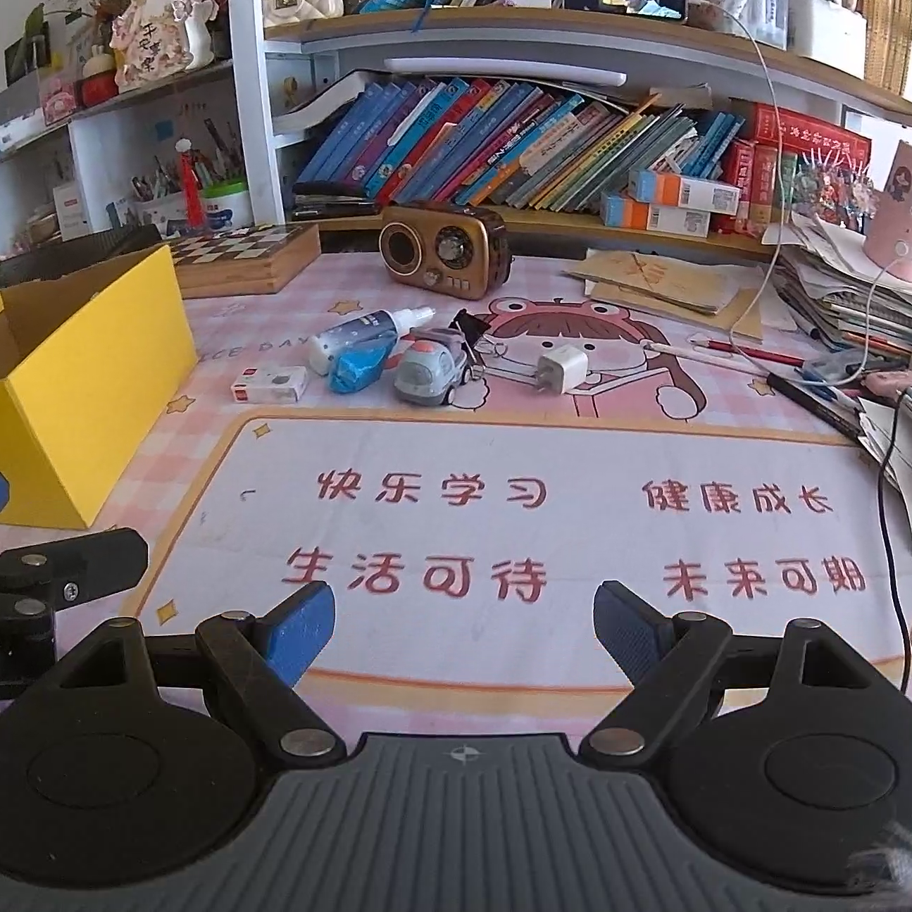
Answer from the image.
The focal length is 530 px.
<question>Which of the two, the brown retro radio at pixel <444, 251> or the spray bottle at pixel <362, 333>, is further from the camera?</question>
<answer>brown retro radio</answer>
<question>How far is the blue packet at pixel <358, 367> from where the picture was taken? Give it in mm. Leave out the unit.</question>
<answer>368</answer>
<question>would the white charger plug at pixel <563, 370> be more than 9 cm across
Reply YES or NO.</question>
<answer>NO.</answer>
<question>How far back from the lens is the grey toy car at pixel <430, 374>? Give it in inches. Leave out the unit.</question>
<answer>13.8</answer>
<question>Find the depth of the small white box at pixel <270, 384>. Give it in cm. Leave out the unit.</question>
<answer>37.2</answer>
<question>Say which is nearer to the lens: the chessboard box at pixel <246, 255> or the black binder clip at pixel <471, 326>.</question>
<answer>black binder clip</answer>
